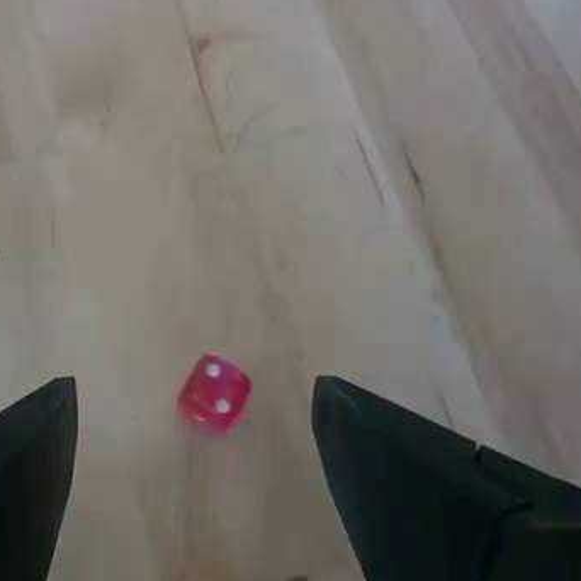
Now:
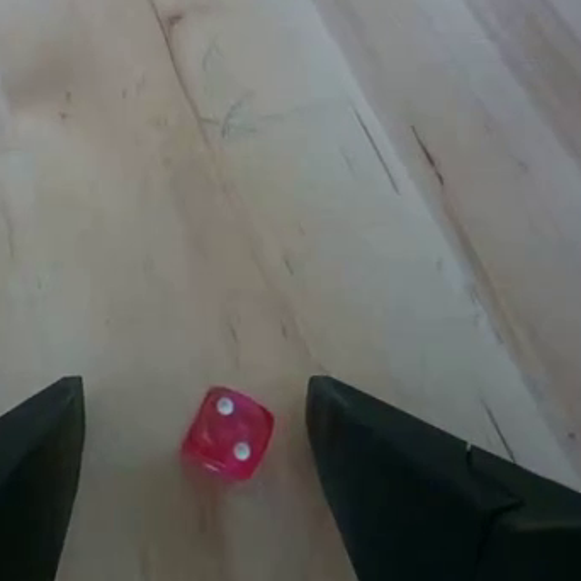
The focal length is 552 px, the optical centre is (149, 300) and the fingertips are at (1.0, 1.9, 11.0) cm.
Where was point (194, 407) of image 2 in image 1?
[188, 371]
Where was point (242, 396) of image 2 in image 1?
[227, 363]
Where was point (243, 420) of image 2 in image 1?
[226, 382]
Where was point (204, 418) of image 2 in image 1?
[195, 379]
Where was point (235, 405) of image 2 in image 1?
[221, 370]
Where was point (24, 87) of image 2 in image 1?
[72, 99]
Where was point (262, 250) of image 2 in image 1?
[260, 249]
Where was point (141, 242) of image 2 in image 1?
[159, 236]
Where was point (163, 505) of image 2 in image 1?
[158, 445]
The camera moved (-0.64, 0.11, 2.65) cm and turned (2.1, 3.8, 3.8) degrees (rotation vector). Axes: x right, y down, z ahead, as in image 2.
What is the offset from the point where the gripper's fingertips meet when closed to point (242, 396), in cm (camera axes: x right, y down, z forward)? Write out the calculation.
In image 1: (227, 363)
Lens distortion: small
Without the rotation = (227, 363) rotated by (-2.1, -3.8, -3.8) degrees = (195, 379)
Disparity in x = 195 - 242 = -47 px
Pixels from centre = 195 - 149 = 46 px
Depth = (focal length * move right - pixels from centre * move ahead) / disparity = (552 * (-0.64) - 46 * 2.65) / (-47) = (-353.28 - 121.9) / (-47) = -475.18 / (-47) = 10.1 cm
Right of the camera = (x - centre x) * depth / focal length = (242 - 149) * 10.1 / 552 = 1.7 cm
Down from the camera = (y - centre y) * depth / focal length = (396 - 300) * 10.1 / 552 = 1.8 cm
Offset = (right, down, depth) - fingertips = (1.7, 1.8, 10.1) - (1.0, 1.9, 11.0) = (0.7, -0.1, -0.9) cm
Would the fingertips close on that exact spot? yes
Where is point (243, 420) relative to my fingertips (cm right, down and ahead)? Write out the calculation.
In image 1: (226, 382)
Lens distortion: small
Without the rotation = (226, 382) rotated by (-2.1, -3.8, -3.8) degrees = (195, 398)
Disparity in x = 195 - 243 = -48 px
Pixels from centre = 195 - 149 = 46 px
Depth = (focal length * move right - pixels from centre * move ahead) / disparity = (552 * (-0.64) - 46 * 2.65) / (-48) = (-353.28 - 121.9) / (-48) = -475.18 / (-48) = 9.9 cm
Right of the camera = (x - centre x) * depth / focal length = (243 - 149) * 9.9 / 552 = 1.7 cm
Down from the camera = (y - centre y) * depth / focal length = (420 - 300) * 9.9 / 552 = 2.2 cm
Offset = (right, down, depth) - fingertips = (1.7, 2.2, 9.9) - (1.0, 1.9, 11.0) = (0.7, 0.3, -1.1) cm
Would the fingertips close on that exact spot? yes
